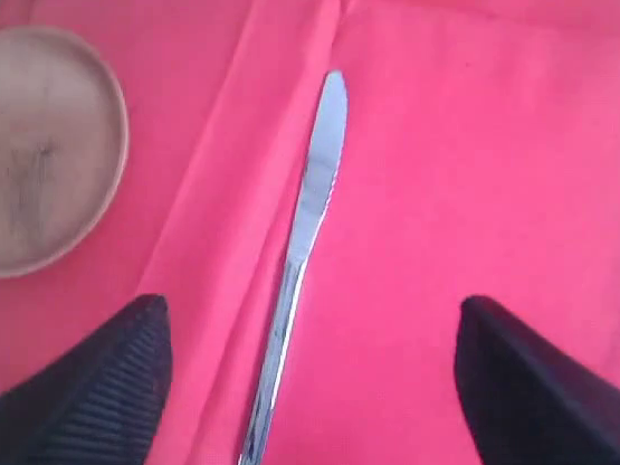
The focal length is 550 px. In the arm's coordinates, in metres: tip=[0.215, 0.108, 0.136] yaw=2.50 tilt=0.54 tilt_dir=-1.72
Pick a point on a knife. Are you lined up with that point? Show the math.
Knife: at (330, 125)
Where the gripper would land: (392, 288)
Offset right in the picture ≈ -0.033 m
Offset up in the picture ≈ 0.081 m
Picture right, in the arm's axes = (cos(yaw), sin(yaw)) = (cos(2.50), sin(2.50)) = (-0.801, 0.598)
Picture up, in the arm's axes = (-sin(yaw), cos(yaw)) = (-0.598, -0.801)
Move = offset right · picture right + offset up · picture up = -0.033 · (-0.801, 0.598) + 0.081 · (-0.598, -0.801) = (-0.022, -0.085) m
Target = tip + move = (0.215, 0.108) + (-0.022, -0.085) = (0.193, 0.023) m
Length of the move = √((-0.022)² + (-0.085)²) = 0.088 m
Lined up (within 0.02 m)? 0.088 ≥ 0.02, so no
